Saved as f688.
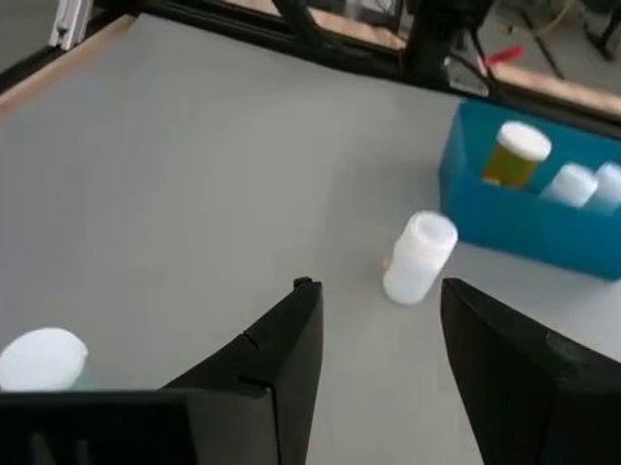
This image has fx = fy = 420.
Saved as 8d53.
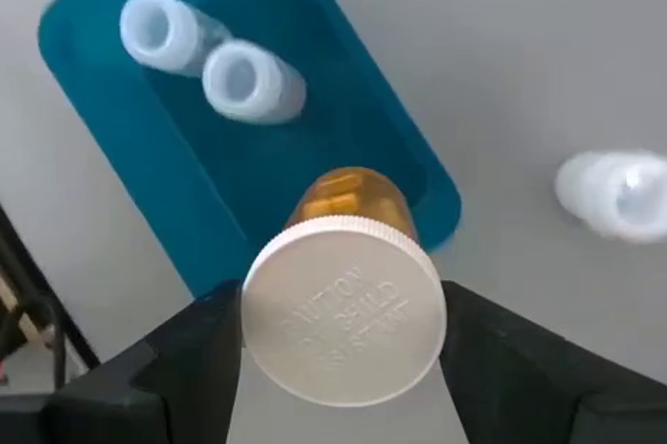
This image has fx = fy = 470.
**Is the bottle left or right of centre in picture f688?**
right

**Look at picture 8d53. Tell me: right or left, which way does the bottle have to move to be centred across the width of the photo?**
right

